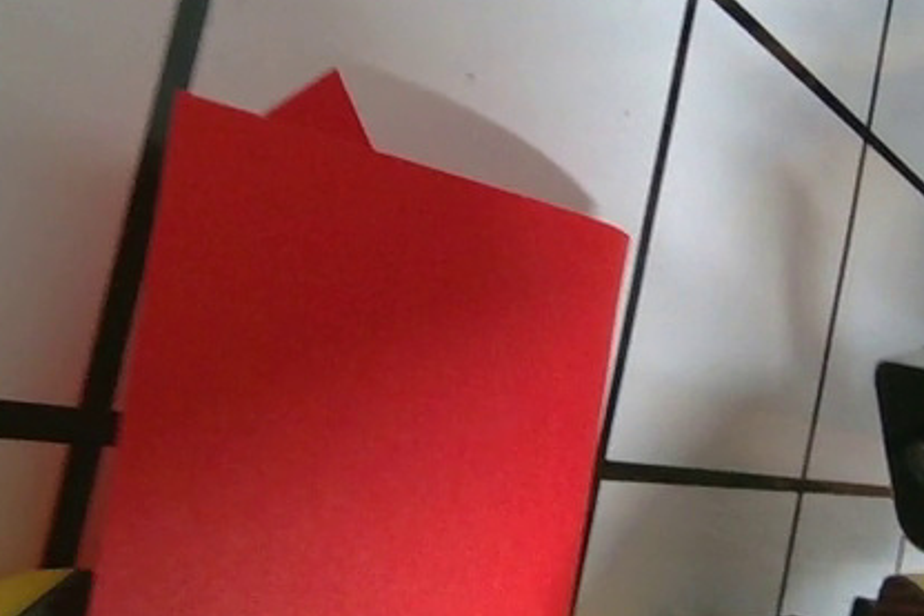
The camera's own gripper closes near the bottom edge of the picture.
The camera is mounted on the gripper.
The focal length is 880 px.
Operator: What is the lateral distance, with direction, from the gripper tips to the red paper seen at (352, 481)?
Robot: Left by 16 millimetres.
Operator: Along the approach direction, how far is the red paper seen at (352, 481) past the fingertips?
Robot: 14 millimetres.
